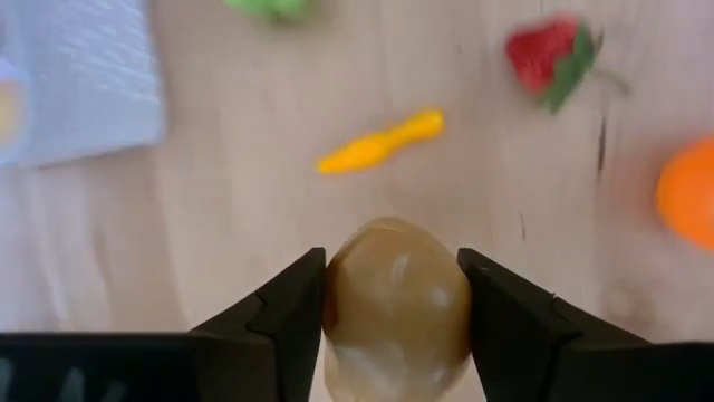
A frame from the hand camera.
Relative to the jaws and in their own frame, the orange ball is 0.124 meters to the right, 0.011 meters up and 0.045 meters forward.
